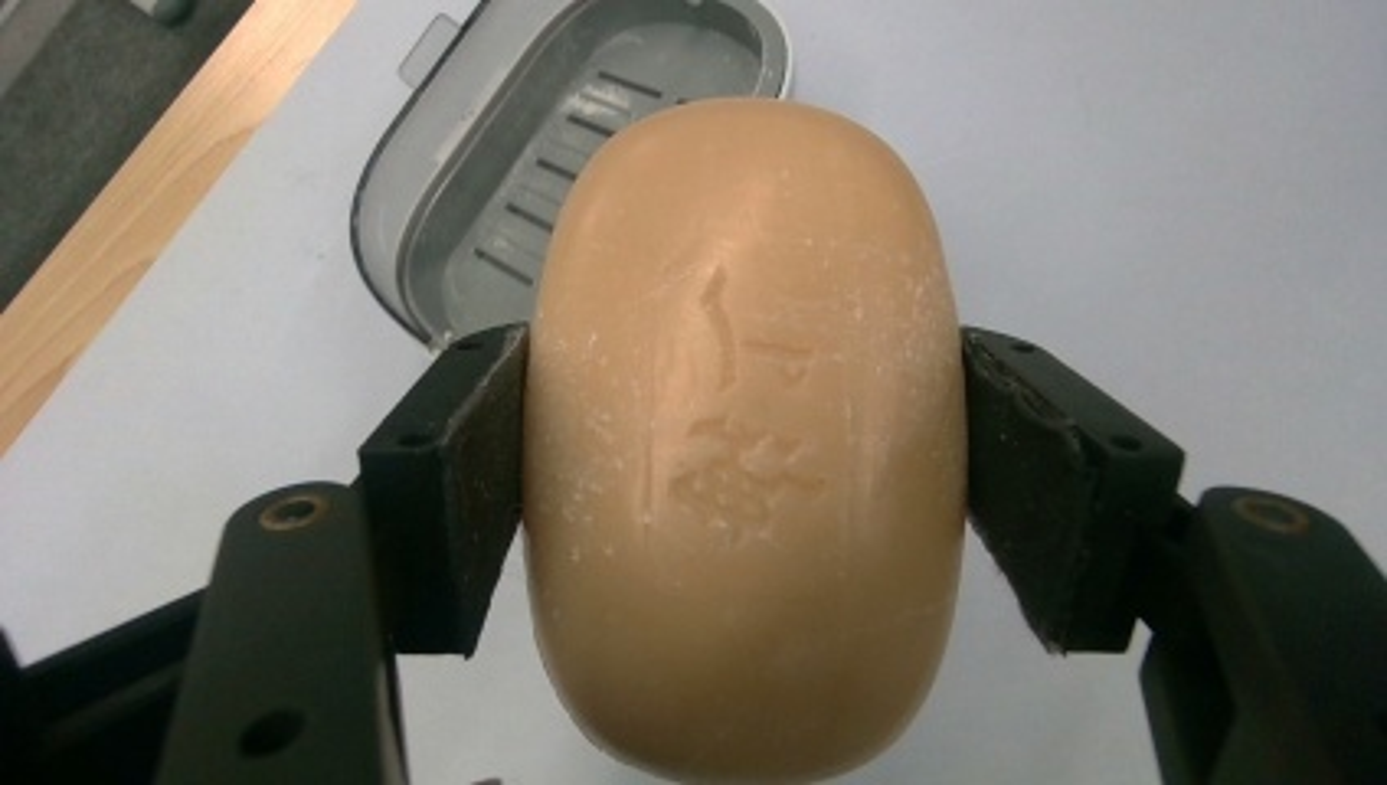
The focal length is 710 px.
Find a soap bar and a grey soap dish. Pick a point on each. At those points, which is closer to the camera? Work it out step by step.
Soap bar: at (747, 453), depth ≈ 8.1 cm
Grey soap dish: at (557, 70), depth ≈ 20.7 cm
Comparison: 8.1 < 20.7
Closer: soap bar
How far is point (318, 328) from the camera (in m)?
0.242
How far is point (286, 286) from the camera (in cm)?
24.7
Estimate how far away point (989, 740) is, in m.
0.193
